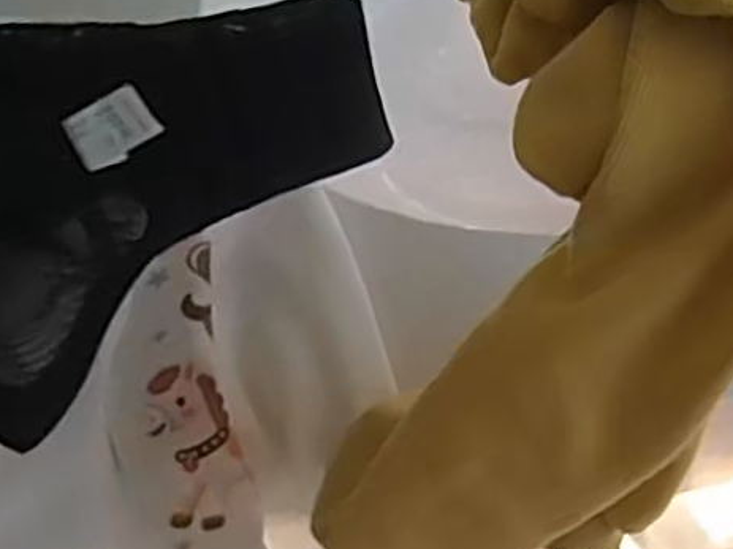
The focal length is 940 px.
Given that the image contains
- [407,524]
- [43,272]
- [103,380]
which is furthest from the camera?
[103,380]

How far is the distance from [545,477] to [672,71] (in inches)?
6.30

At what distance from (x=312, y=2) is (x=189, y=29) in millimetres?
34

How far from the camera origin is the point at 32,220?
0.282 meters

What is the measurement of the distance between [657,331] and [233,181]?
0.462ft

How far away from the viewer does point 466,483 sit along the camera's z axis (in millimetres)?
359

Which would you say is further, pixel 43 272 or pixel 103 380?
pixel 103 380

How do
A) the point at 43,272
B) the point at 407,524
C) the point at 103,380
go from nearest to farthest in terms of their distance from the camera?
the point at 43,272
the point at 407,524
the point at 103,380

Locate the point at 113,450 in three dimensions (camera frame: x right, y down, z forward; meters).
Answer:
(-0.114, 0.080, 0.493)

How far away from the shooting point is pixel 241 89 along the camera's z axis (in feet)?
0.927

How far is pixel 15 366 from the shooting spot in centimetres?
28.4

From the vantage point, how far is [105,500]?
498mm

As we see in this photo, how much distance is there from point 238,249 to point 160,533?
0.468 ft

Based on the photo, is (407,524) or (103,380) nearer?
(407,524)

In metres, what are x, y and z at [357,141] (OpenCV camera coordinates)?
(-0.002, -0.042, 0.297)

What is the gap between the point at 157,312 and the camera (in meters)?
0.503

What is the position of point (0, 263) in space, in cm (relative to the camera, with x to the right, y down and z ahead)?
(-9.4, -0.5, 27.9)

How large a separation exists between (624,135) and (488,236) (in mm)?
258

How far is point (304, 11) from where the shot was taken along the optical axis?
0.882 ft

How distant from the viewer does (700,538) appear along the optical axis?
1208mm

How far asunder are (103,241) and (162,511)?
0.785ft

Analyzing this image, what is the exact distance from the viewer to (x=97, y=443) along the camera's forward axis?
492mm
